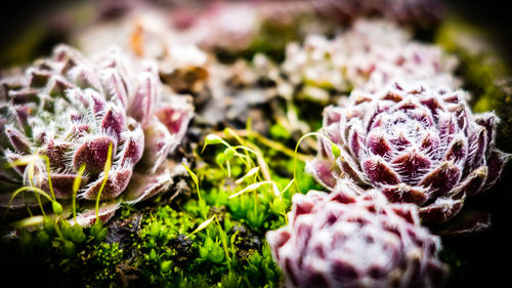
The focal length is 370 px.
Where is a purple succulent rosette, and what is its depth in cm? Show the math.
Pixel: (369, 58)
Endpoints: (287, 58), (457, 63)
Span in the image = √((457 − 287)² + (63 − 58)²) = 170 px
Physical span ≈ 4.2 cm
Depth = focal length × physical span / span in the image = 370 × 4.2 / 170 = 9.1 cm
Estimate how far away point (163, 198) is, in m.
0.067
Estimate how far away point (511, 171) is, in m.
0.061
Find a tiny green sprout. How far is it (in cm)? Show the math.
Pixel: (104, 178)
Endpoints: (96, 221), (111, 142)
Span in the image = √((111 − 96)² + (221 − 142)²) = 80 px
Physical span ≈ 1.2 cm
Depth = focal length × physical span / span in the image = 370 × 1.2 / 80 = 5.5 cm
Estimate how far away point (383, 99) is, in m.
0.063
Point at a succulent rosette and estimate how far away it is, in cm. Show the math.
Pixel: (354, 242)
Endpoints: (268, 232), (436, 250)
Span in the image = √((436 − 268)² + (250 − 232)²) = 169 px
Physical span ≈ 2.1 cm
Depth = focal length × physical span / span in the image = 370 × 2.1 / 169 = 4.6 cm
